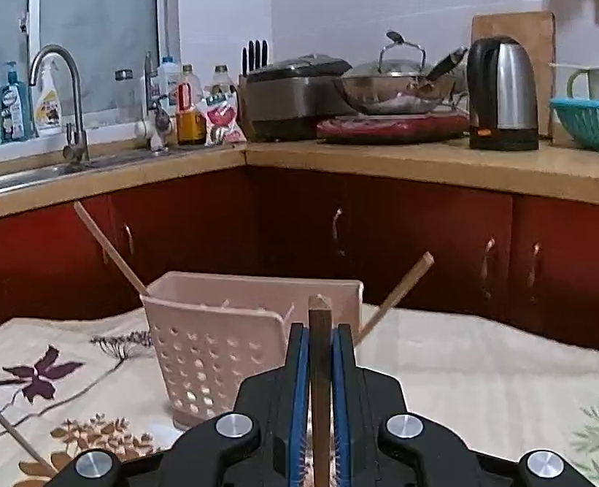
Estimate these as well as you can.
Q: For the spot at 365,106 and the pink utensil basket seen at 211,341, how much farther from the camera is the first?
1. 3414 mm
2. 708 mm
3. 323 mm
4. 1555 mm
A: 2.
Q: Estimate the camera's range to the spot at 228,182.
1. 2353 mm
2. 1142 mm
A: 2.
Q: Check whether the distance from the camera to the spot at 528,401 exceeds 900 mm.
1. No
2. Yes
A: 1.
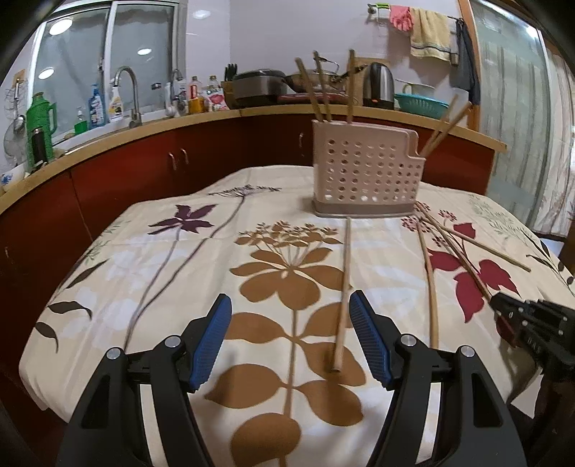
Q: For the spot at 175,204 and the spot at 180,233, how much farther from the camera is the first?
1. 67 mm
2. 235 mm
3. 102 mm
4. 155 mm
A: 3.
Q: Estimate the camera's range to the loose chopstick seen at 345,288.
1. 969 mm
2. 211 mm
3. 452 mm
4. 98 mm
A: 2.
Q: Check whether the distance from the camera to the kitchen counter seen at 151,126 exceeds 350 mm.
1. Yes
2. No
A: 1.
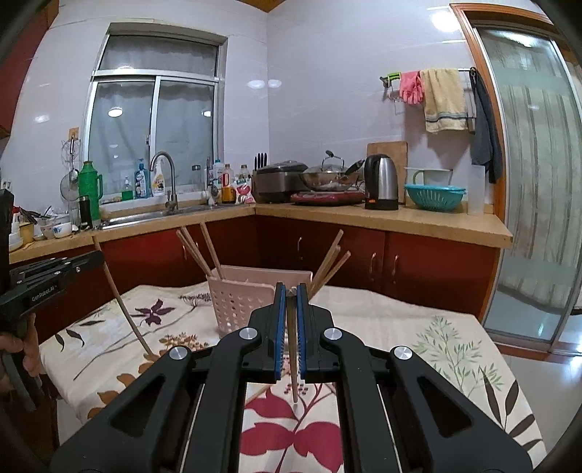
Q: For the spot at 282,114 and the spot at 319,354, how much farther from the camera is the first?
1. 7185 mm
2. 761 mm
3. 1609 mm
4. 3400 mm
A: 3.
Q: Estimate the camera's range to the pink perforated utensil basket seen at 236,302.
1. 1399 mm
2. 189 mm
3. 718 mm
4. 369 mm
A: 4.
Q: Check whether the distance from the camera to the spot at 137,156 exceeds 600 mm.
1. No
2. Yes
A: 2.
